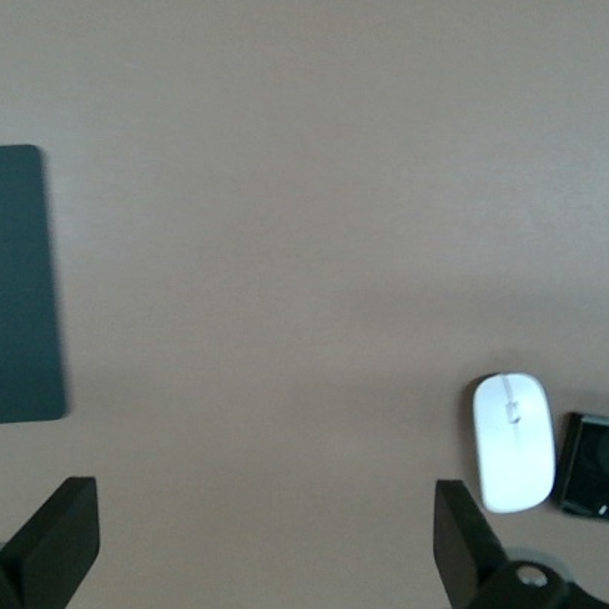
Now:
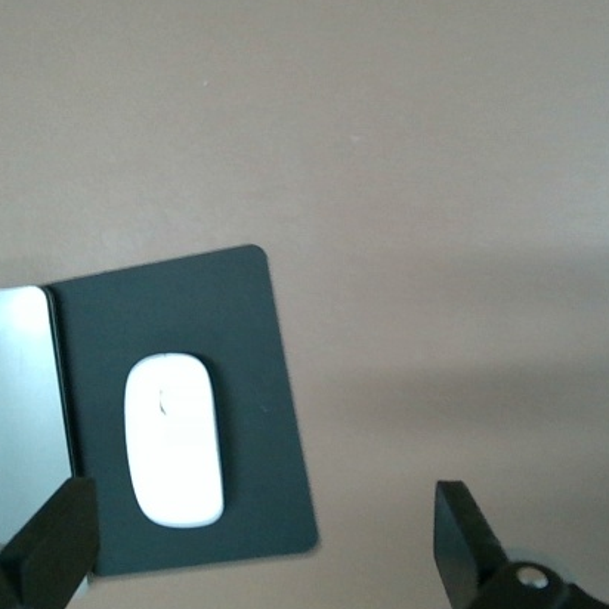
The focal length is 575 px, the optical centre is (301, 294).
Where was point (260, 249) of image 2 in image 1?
[39, 149]
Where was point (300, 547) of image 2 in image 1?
[50, 416]
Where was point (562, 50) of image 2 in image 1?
[308, 16]
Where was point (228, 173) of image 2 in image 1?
[15, 80]
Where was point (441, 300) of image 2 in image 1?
[190, 212]
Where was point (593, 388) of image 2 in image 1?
[308, 297]
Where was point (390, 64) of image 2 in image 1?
[166, 5]
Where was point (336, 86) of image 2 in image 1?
[117, 17]
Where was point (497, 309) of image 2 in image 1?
[236, 225]
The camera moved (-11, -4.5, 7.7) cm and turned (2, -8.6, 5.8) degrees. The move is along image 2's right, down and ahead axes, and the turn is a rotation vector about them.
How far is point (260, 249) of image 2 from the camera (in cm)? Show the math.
Match in image 1: (39, 149)
Lens distortion: small
Without the rotation = (39, 149) rotated by (-2, 8.6, -5.8) degrees = (127, 199)
Shift in x = 127 - 260 = -133 px
Pixels from centre = 127 - 301 = -174 px
Depth = (focal length · move right - pixels from centre · move ahead) / shift = (575 · (-11) - (-174) · 7.7) / (-133) = (-6325 - (-1339.8)) / (-133) = -4985.2 / (-133) = 37.5 cm
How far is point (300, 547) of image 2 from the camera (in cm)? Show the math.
Match in image 1: (50, 416)
Lens distortion: small
Without the rotation = (50, 416) rotated by (-2, 8.6, -5.8) degrees = (159, 450)
Shift in x = 159 - 300 = -141 px
Pixels from centre = 159 - 301 = -142 px
Depth = (focal length · move right - pixels from centre · move ahead) / shift = (575 · (-11) - (-142) · 7.7) / (-141) = (-6325 - (-1093.4)) / (-141) = -5231.6 / (-141) = 37.1 cm
